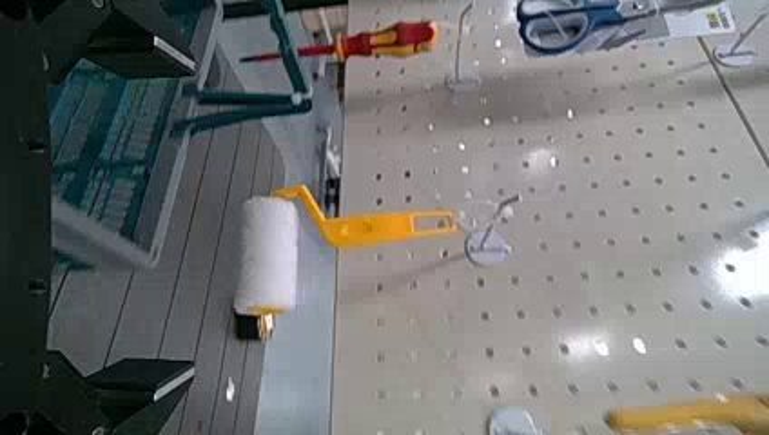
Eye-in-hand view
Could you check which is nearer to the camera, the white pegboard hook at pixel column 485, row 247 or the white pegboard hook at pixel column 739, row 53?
The white pegboard hook at pixel column 485, row 247.

